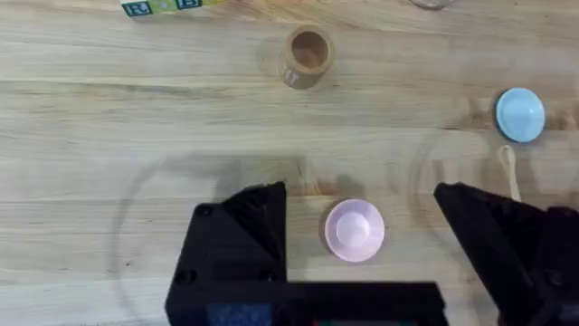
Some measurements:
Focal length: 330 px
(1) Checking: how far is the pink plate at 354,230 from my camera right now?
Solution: approximately 42.7 cm
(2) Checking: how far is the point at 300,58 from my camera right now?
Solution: approximately 42.2 cm
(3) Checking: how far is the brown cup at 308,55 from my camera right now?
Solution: approximately 41.9 cm
